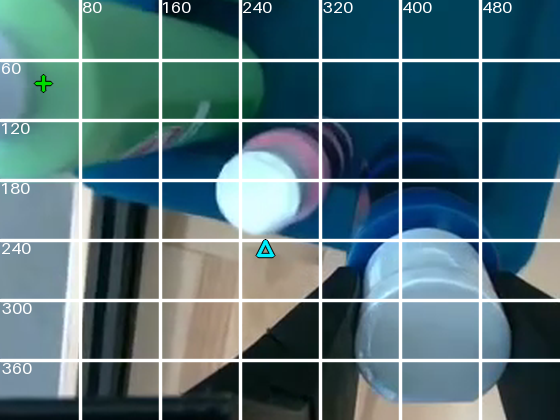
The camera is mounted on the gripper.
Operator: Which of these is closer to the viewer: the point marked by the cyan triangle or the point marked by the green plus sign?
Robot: The point marked by the green plus sign is closer to the camera.
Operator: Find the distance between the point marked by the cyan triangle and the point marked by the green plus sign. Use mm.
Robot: I'd say 163 millimetres.
